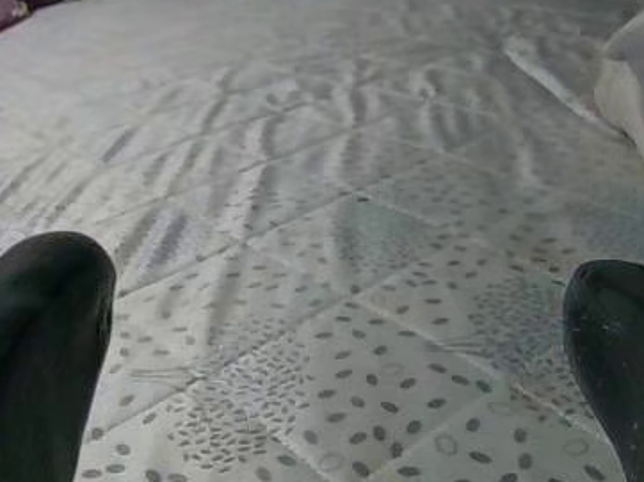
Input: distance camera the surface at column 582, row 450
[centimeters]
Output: It's about 30.0 centimeters away.
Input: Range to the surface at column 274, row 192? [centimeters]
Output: The surface at column 274, row 192 sits about 54.0 centimeters away.
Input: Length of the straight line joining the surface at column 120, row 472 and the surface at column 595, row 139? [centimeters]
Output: 45.2 centimeters or so.
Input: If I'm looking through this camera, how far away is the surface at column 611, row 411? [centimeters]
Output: Looks like 9.2 centimeters.
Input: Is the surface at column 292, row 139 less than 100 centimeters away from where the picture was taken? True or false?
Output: True.
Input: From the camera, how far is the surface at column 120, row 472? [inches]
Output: About 12.0 inches.
